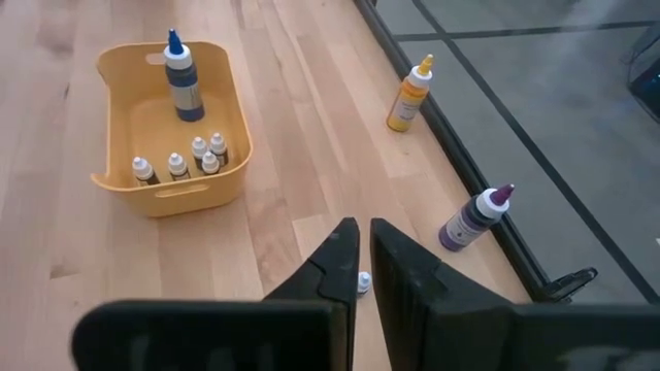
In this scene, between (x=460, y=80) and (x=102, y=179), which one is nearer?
(x=102, y=179)

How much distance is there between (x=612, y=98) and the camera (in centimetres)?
211.4

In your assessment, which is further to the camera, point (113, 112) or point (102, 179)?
point (113, 112)

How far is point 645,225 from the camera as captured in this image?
1.569m

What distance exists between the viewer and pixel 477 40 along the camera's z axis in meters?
2.258

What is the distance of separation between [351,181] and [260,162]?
0.117 metres

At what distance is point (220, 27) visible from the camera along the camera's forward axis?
562 millimetres

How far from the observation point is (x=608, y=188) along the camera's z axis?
5.459 feet

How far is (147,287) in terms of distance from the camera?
31.9 cm

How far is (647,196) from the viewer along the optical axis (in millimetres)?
1675

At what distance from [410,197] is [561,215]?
1447mm

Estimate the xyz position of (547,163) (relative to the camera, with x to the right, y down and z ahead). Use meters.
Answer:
(1.112, -0.111, 1.690)

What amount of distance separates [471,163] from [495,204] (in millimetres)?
148

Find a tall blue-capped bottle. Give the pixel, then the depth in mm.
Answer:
(185, 83), 387 mm

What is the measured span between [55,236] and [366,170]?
349 mm

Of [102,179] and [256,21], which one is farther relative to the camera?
[256,21]

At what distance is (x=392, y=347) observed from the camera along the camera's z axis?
83 millimetres

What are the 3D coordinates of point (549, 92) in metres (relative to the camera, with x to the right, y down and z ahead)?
(1.360, -0.571, 2.044)
